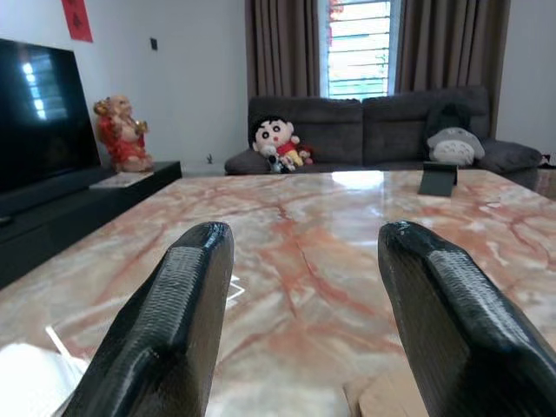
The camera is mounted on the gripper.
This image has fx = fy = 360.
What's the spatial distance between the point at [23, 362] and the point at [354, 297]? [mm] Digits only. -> 329
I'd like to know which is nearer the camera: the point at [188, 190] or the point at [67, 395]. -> point at [67, 395]
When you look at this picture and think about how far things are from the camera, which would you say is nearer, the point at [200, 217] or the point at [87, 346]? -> point at [87, 346]
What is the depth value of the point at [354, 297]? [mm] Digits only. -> 403
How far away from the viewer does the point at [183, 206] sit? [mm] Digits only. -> 789
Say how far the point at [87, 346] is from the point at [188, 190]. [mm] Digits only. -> 600
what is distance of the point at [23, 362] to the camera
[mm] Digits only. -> 311
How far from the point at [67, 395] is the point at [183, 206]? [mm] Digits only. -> 528
